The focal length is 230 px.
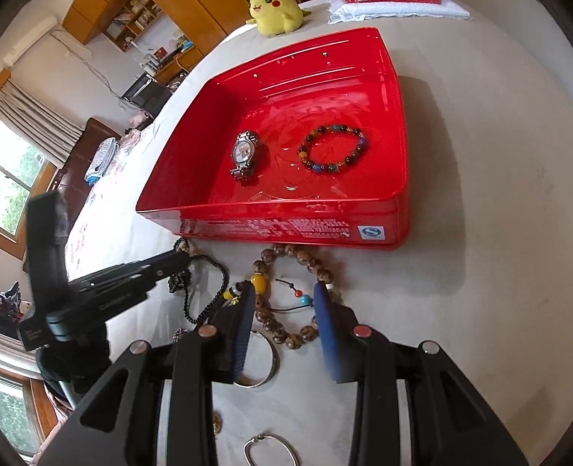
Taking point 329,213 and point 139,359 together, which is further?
point 329,213

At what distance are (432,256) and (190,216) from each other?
17.9 cm

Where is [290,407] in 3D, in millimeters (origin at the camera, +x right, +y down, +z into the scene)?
(3, 125, 131)

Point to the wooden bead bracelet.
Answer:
[306, 264]

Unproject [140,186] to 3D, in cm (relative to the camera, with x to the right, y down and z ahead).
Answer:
(-28.7, -9.1, 38.1)

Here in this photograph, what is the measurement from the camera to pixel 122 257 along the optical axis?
315 mm

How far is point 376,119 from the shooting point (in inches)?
7.68

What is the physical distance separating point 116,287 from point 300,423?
16.8cm

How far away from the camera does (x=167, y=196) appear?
241 millimetres

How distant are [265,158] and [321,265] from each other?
0.459 feet

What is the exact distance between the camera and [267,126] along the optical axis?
26.4 centimetres

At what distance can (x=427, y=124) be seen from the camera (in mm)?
168

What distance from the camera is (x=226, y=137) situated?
0.977ft

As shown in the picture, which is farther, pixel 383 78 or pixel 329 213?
pixel 383 78

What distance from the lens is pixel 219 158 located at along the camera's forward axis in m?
0.283

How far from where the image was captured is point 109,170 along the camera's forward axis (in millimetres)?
1607

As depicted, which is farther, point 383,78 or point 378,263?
point 383,78

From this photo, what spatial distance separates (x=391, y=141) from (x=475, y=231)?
0.105 meters
